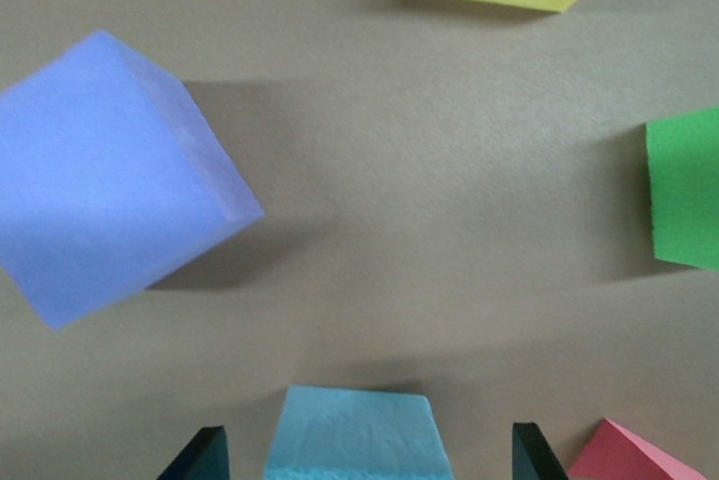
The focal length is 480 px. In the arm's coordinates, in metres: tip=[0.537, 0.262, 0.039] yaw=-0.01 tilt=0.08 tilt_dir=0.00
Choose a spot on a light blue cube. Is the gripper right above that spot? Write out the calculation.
Light blue cube: pixel (353, 470)
Where the gripper would land: (369, 400)
Gap right in the picture ≈ -0.006 m
Gap up in the picture ≈ -0.007 m
Picture right, in the arm's axes = (cos(yaw), sin(yaw)) = (cos(-0.01), sin(-0.01)) = (1.000, -0.010)
Picture up, in the arm's axes = (-sin(yaw), cos(yaw)) = (0.010, 1.000)
Move = gap right * picture right + gap up * picture up = -0.006 * (1.000, -0.010) + (-0.007) * (0.010, 1.000) = (-0.006, -0.007) m
New position = tip + move = (0.537, 0.262) + (-0.006, -0.007) = (0.531, 0.255) m
Length of the move = sqrt((-0.006)^2 + (-0.007)^2) = 0.009 m
Lined up (within 0.02 m)? 0.009 < 0.02, so yes
